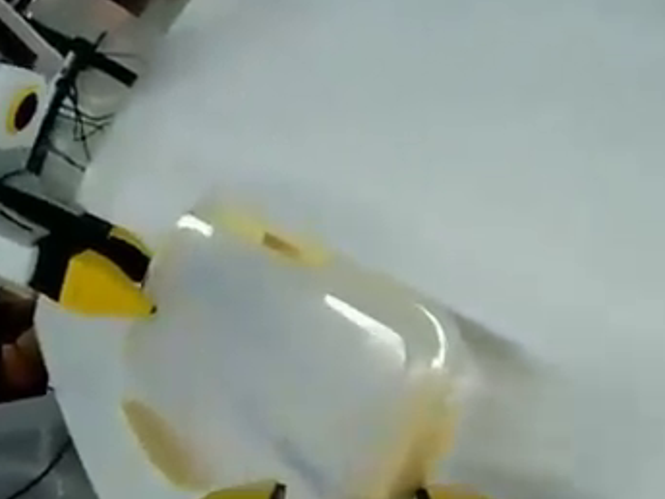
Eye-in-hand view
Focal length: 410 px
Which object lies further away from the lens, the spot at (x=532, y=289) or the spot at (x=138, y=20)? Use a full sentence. Of the spot at (x=532, y=289) and the spot at (x=138, y=20), the one farther from the camera is the spot at (x=138, y=20).
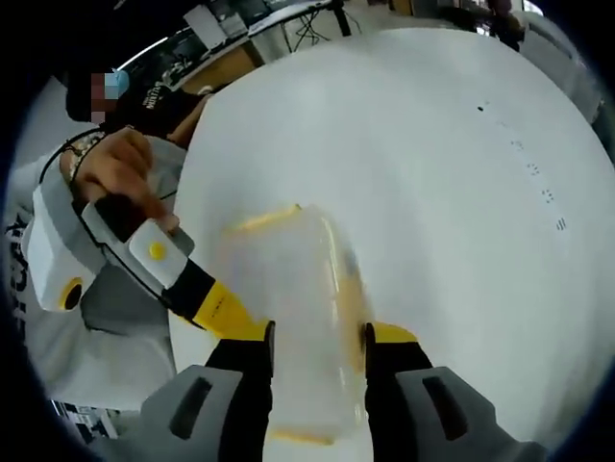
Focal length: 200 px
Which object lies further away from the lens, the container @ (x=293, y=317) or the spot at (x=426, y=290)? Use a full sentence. Of the container @ (x=293, y=317) and the spot at (x=426, y=290), the one farther from the camera is the container @ (x=293, y=317).
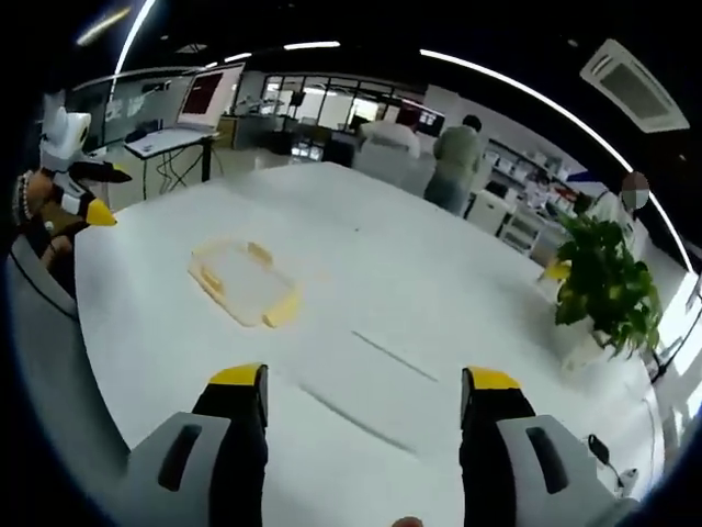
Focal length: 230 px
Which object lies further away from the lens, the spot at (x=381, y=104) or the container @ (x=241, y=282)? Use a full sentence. Of the spot at (x=381, y=104) and the container @ (x=241, y=282), the one farther from the camera is the spot at (x=381, y=104).
